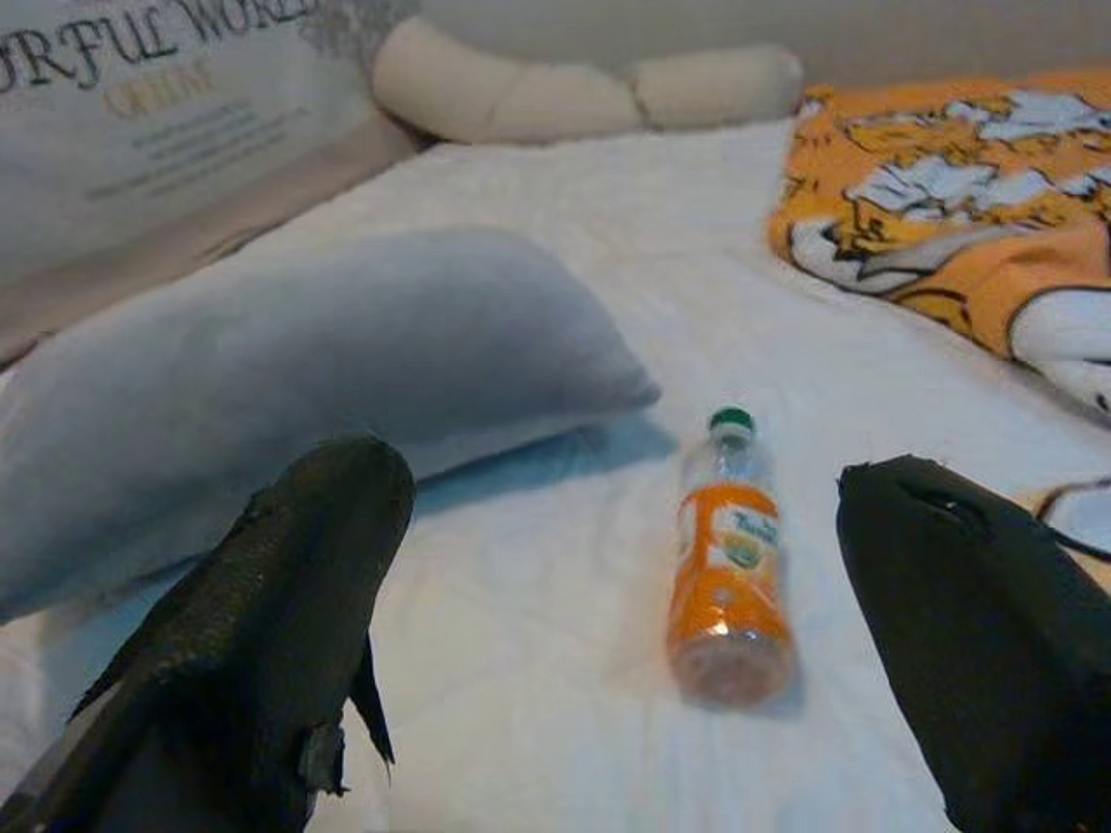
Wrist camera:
Across, is the orange bottle bigger than 2.5 cm? (yes/no)
Yes
What's the depth of the orange bottle in this frame, in cm? Just the number.
32.9
Measure the orange bottle to the pillow, straight line. Measure in cm. Just the number.
97.0
